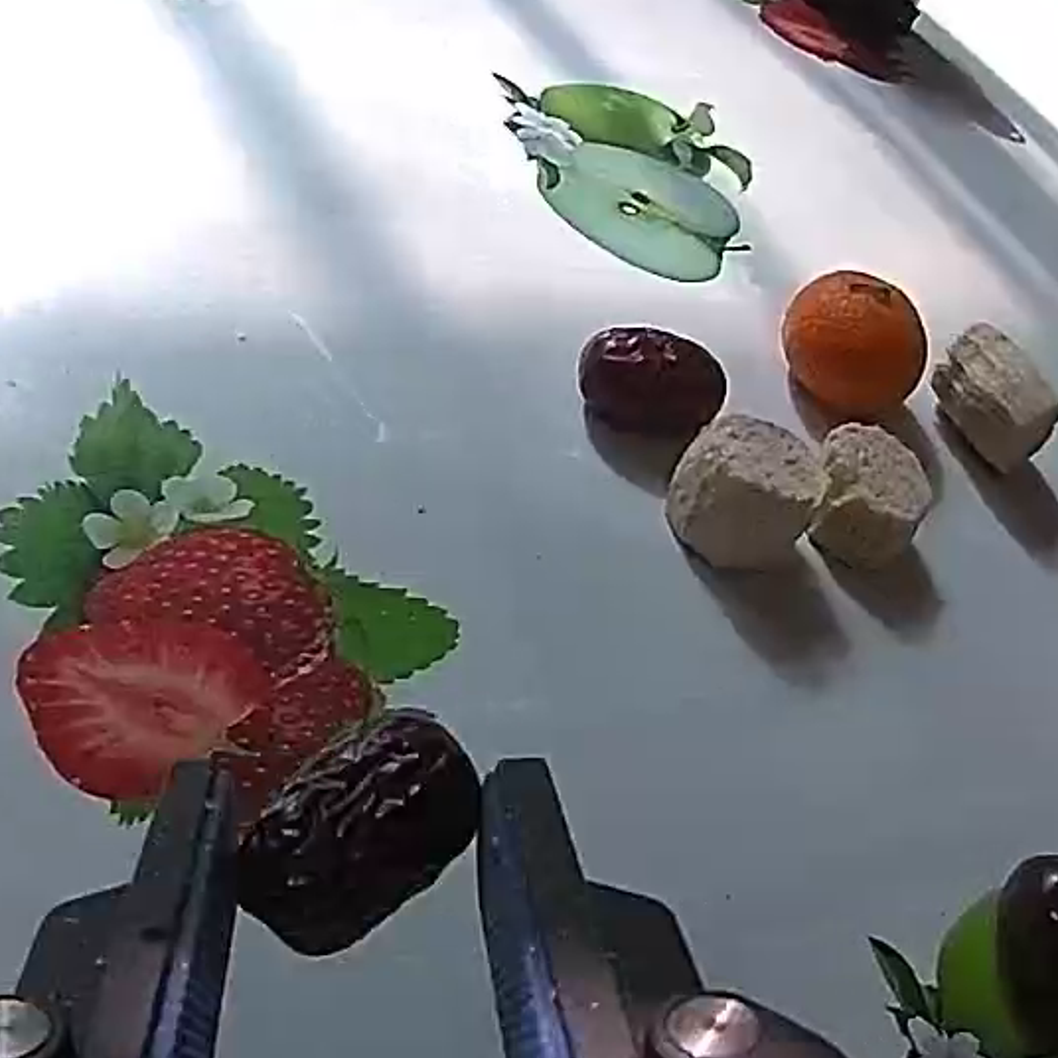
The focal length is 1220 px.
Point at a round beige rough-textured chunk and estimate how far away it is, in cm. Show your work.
Location: (741, 488)
Edges: (683, 452), (803, 532)
Size in pixels = sqrt((803 - 683)^2 + (532 - 452)^2) = 144 px
Physical size: about 2.8 cm
Depth = focal length * physical size / size in pixels = 1220 * 2.8 / 144 = 23.7 cm
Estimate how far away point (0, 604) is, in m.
0.195
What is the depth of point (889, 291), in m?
0.259
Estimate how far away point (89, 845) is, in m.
0.172
